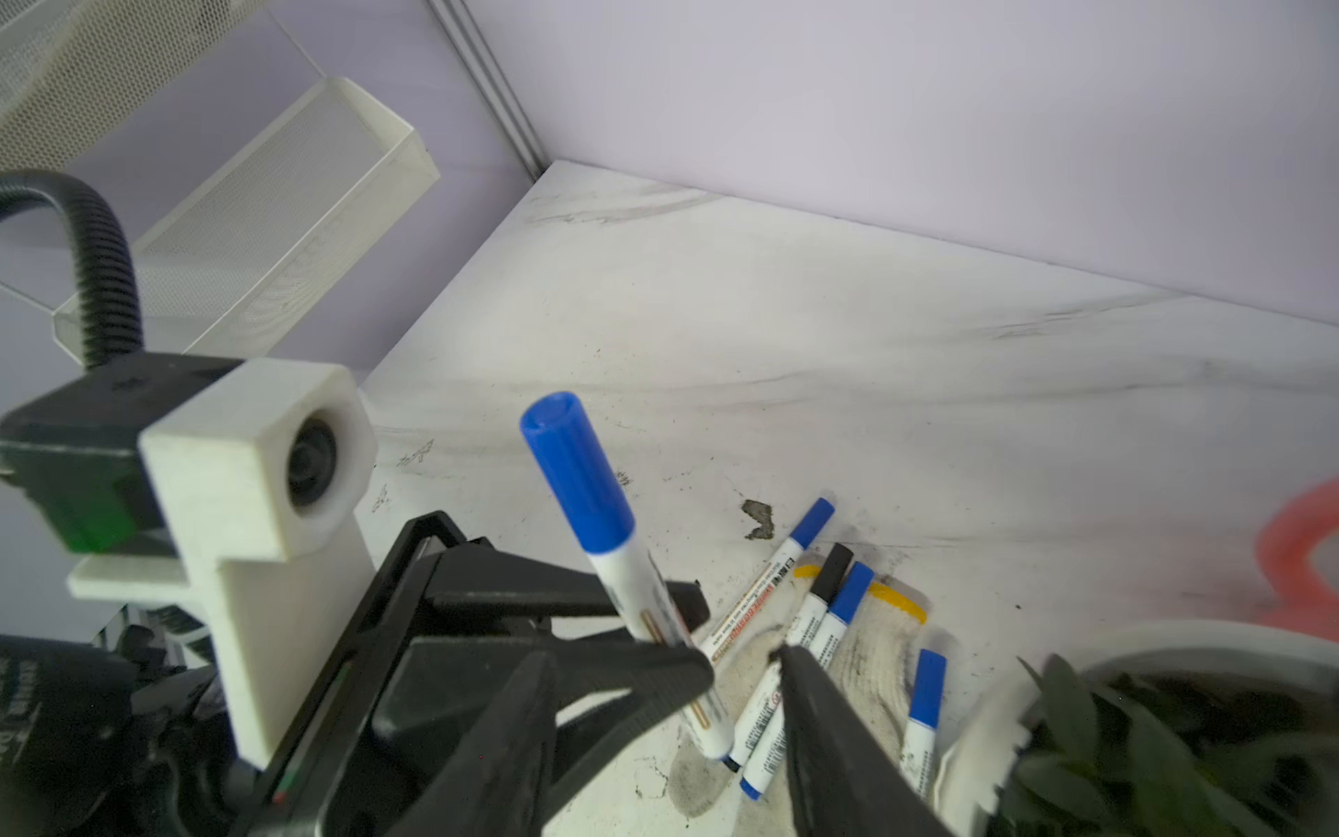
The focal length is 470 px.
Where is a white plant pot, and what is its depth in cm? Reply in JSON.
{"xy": [1099, 660], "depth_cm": 14.2}
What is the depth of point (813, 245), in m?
0.443
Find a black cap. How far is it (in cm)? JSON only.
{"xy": [825, 585], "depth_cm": 28.9}
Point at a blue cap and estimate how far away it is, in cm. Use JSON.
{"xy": [555, 425], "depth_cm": 9.1}
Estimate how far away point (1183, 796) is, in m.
0.109
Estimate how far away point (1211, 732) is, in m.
0.135
